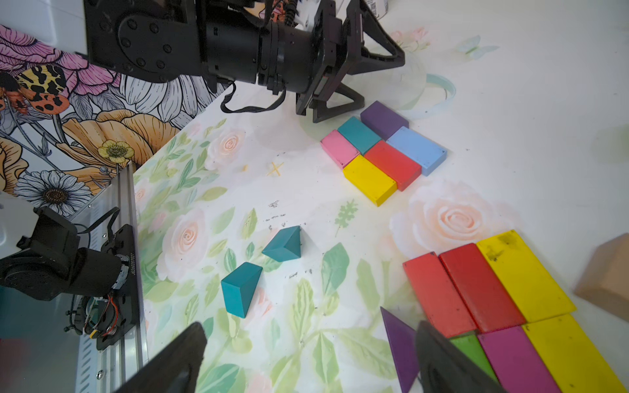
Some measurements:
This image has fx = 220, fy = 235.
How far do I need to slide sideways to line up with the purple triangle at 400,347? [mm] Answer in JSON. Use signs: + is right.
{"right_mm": 68}
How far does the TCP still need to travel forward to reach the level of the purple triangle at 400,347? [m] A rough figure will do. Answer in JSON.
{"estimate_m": 0.04}
